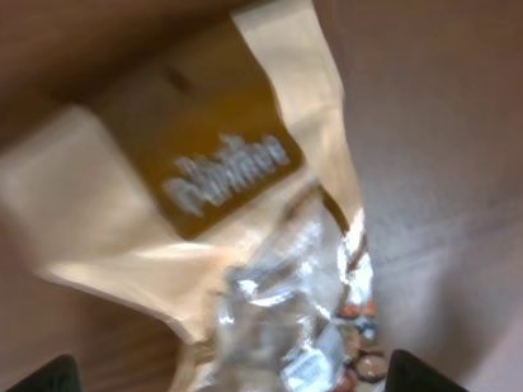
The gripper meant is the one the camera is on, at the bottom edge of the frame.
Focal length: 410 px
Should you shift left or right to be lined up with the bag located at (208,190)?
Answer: left
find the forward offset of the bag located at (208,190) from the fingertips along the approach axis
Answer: 3.3 inches
